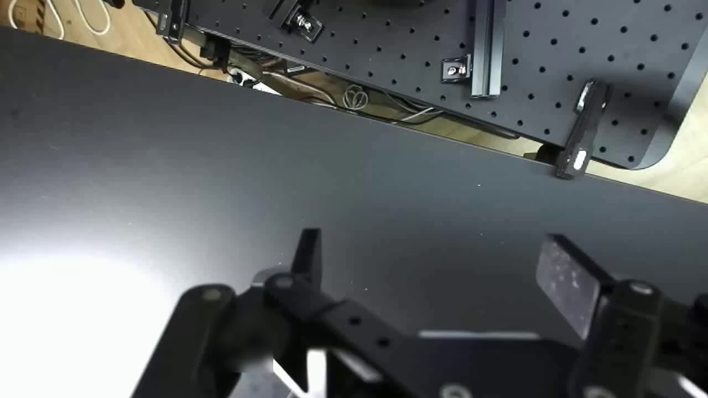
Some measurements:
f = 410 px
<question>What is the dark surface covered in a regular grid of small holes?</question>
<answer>It is a perforated board or tabletop with rounded corners.</answer>
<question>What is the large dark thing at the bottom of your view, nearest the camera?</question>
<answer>It is your own gripper, with its black fingers partly out of focus.</answer>
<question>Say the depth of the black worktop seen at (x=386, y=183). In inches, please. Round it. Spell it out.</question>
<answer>Twenty inches</answer>
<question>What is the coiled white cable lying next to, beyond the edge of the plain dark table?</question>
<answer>Other cables</answer>
